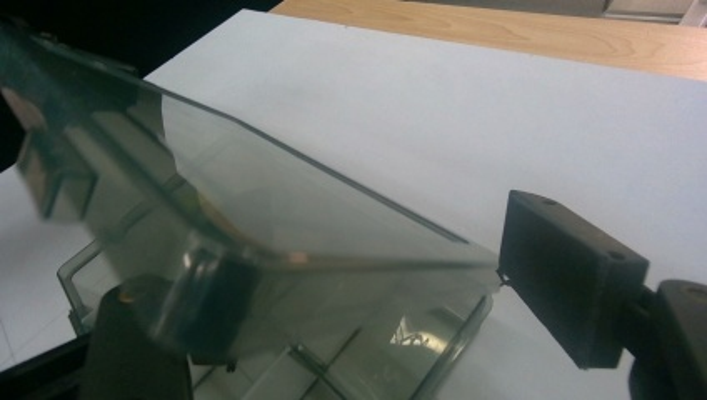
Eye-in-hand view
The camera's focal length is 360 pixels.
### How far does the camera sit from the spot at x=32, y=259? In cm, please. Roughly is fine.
28

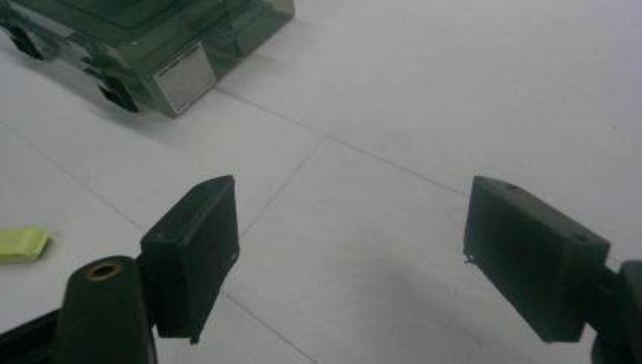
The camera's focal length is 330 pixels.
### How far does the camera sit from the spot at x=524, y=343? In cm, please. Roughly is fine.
12

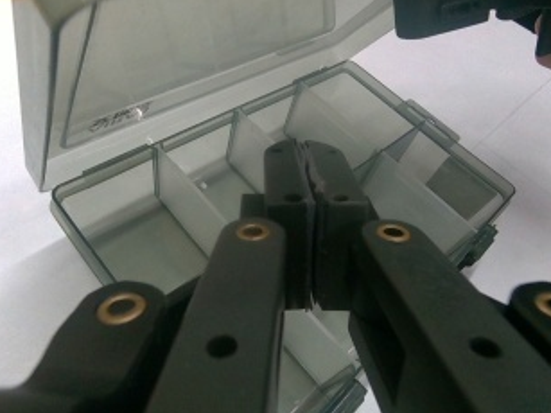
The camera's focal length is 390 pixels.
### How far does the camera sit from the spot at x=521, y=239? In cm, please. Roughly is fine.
25

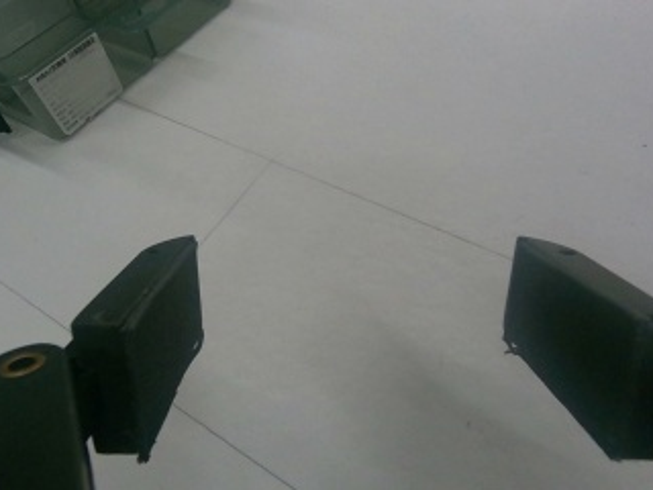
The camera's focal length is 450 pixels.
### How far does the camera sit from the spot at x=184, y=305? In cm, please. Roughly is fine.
9

